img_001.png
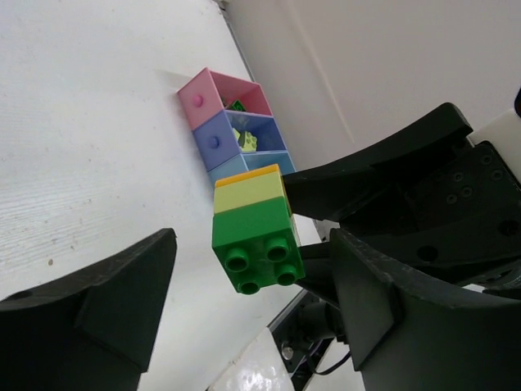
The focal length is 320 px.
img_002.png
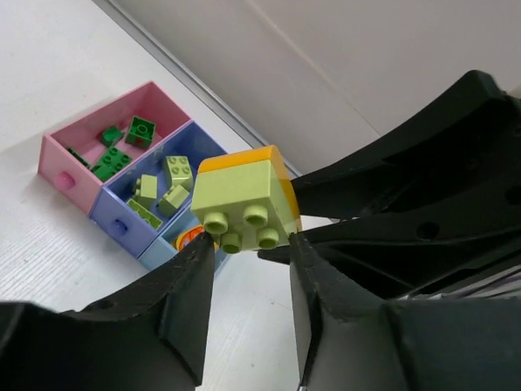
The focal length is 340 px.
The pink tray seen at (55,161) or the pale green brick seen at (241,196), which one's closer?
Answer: the pale green brick
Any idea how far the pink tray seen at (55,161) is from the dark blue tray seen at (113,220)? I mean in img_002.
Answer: 0.084m
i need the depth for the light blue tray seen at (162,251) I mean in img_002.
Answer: 0.364m
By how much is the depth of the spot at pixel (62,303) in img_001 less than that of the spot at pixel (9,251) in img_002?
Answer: 0.269m
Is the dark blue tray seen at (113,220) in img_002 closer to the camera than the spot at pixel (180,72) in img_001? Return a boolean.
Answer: true
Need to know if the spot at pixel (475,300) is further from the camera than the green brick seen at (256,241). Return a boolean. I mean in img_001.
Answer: false
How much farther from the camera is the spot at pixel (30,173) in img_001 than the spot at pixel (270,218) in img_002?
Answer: 0.186m
